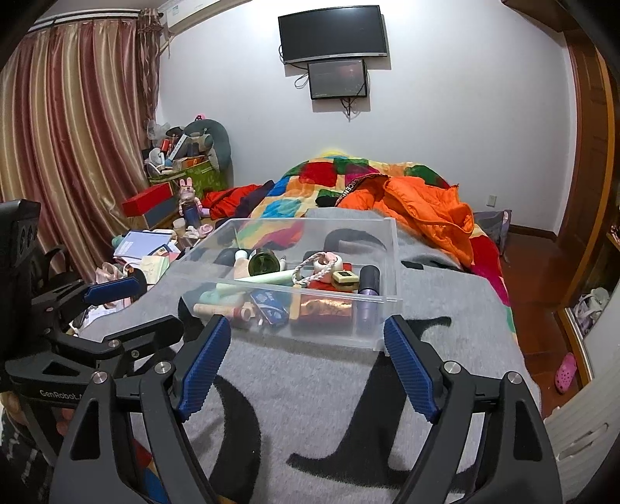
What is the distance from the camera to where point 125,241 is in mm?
852

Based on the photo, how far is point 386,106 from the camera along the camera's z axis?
4.488 ft

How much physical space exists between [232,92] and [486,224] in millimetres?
2179

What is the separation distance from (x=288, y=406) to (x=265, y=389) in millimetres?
29

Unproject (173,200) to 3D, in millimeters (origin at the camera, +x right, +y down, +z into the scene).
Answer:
(-784, -340, 1250)

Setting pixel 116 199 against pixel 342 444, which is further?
pixel 116 199

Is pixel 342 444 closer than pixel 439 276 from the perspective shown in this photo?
Yes

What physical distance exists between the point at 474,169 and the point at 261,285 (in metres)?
1.925

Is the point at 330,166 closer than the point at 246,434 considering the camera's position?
No

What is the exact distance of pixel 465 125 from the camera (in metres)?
1.246

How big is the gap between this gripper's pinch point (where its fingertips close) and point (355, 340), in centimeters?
11.0

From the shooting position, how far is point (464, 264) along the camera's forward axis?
48.1cm

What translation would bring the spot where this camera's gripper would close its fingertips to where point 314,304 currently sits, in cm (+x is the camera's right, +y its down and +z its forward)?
(0.7, 0.3, 7.1)

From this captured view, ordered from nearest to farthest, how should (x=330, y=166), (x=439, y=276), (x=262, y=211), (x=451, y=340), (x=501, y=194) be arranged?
(x=451, y=340) → (x=439, y=276) → (x=262, y=211) → (x=330, y=166) → (x=501, y=194)

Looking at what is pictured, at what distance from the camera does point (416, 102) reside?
1.282 m

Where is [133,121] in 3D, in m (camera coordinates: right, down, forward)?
(-1.487, -1.181, 1.420)

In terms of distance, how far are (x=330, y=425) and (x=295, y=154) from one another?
187.4 centimetres

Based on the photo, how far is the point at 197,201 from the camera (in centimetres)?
124.6

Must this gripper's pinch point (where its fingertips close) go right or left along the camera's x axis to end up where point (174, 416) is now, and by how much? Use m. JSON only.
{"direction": "left", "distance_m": 0.040}

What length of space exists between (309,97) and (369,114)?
45.2 centimetres

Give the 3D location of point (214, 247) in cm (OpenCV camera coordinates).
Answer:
(-13.5, -1.5, 33.8)

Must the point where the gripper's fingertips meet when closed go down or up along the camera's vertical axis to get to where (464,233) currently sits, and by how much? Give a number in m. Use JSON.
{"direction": "up", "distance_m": 0.090}

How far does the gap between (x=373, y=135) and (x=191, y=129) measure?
1.498 meters

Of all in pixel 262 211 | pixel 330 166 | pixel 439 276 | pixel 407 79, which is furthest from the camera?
pixel 407 79

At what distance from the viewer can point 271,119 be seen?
1.640m

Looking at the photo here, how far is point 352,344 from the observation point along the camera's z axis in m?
0.224

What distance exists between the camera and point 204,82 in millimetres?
1523
